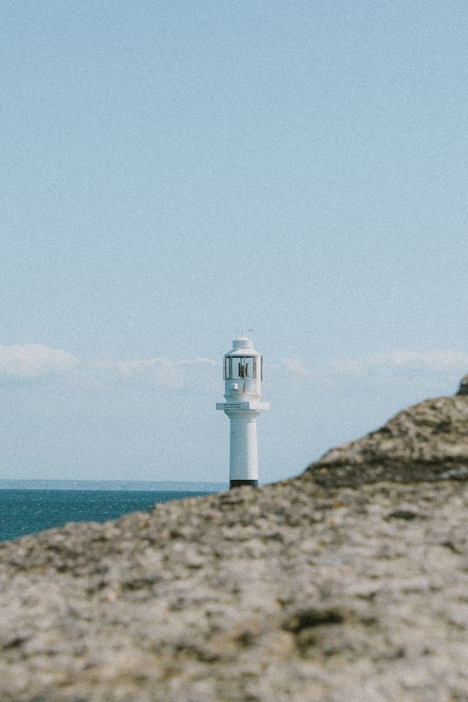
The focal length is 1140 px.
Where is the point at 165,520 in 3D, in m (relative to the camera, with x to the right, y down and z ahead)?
(-0.43, 1.06, 7.13)

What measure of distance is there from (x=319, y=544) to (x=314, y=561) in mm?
238

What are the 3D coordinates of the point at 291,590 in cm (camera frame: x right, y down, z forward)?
(30, 124, 588)

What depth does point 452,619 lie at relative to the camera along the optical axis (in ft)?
17.8

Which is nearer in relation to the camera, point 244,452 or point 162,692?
point 162,692

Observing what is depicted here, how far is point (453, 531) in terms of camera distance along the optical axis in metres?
6.41

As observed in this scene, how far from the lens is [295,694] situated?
493 centimetres

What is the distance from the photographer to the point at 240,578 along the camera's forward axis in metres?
6.07

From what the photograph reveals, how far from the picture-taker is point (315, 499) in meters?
7.11

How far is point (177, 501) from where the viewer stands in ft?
25.1

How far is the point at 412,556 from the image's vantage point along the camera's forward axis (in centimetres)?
615

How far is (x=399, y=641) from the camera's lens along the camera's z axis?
527cm

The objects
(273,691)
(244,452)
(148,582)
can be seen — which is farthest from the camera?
(244,452)

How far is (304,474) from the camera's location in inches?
298

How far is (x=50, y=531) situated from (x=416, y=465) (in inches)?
94.9

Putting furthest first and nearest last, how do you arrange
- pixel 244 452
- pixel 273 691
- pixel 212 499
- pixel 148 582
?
pixel 244 452
pixel 212 499
pixel 148 582
pixel 273 691

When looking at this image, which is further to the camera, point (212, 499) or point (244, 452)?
point (244, 452)

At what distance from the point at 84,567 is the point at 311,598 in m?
1.51

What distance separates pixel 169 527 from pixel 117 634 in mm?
1392

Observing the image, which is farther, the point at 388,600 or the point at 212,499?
the point at 212,499

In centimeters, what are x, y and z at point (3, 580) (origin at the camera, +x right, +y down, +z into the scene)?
(-134, 133, 657)

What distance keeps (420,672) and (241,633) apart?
92cm

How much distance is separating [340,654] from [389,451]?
8.26 feet
